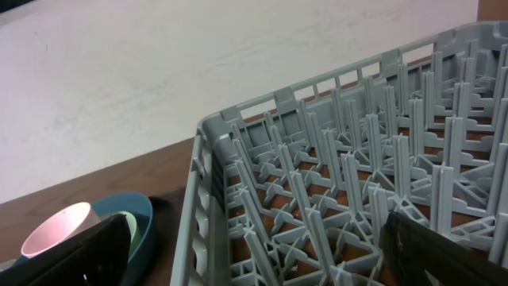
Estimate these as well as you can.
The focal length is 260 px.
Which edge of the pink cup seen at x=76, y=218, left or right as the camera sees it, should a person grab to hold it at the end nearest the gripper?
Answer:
Right.
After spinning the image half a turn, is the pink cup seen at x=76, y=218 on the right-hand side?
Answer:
Yes.
